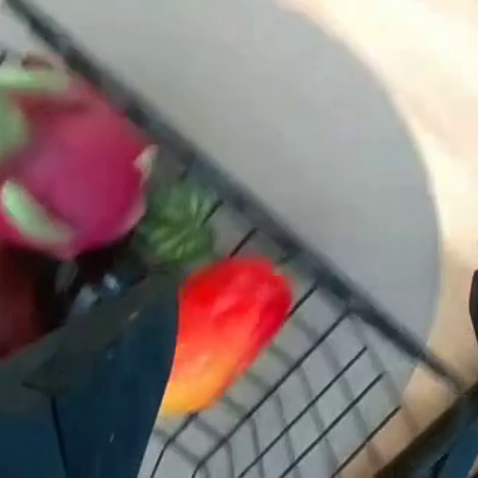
### With 300 mm more along my pointing direction, would I still be short of the mango at (215, 325)?
No

### Relative to the hand, does the mango at (215, 325) fall on the left or right?
Left

